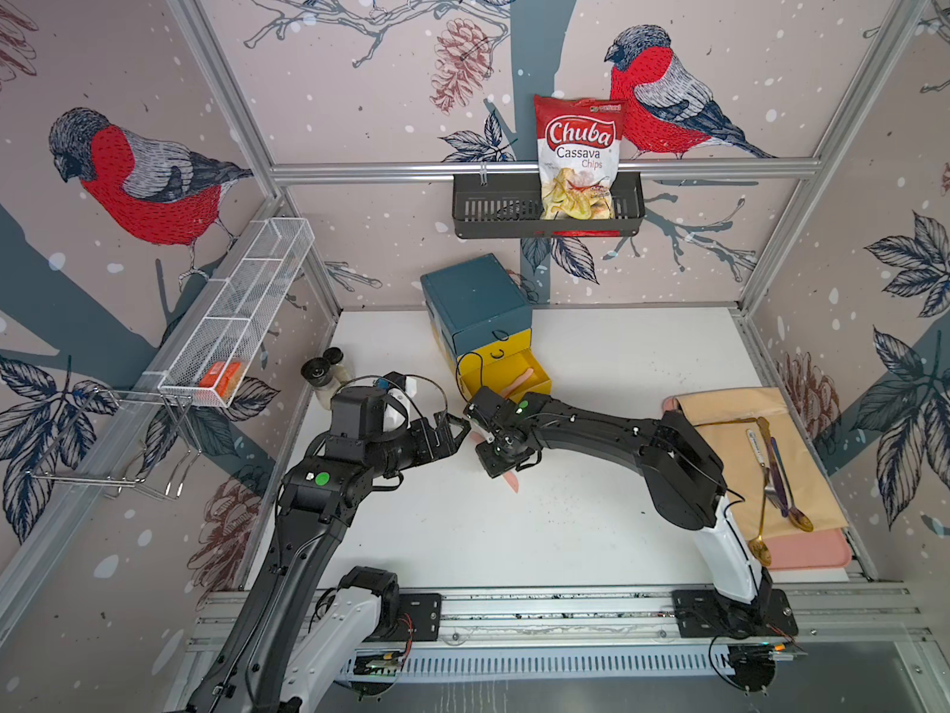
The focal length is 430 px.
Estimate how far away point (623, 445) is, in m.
0.554
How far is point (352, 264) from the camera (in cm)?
117.5
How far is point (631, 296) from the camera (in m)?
1.260
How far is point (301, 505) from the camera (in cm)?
47.6
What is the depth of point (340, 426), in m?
0.536
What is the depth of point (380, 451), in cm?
58.4
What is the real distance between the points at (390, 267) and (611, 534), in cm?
86.0
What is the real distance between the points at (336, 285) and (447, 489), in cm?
67.9
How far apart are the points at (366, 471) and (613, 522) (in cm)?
53.6
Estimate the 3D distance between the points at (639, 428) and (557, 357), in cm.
56.5
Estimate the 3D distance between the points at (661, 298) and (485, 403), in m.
0.759
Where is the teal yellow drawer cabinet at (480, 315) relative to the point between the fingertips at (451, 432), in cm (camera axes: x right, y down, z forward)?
3.2, -21.0, 17.5
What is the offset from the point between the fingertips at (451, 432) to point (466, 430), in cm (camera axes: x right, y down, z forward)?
3.1, -1.2, -4.2
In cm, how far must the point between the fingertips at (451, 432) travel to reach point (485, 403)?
7.8
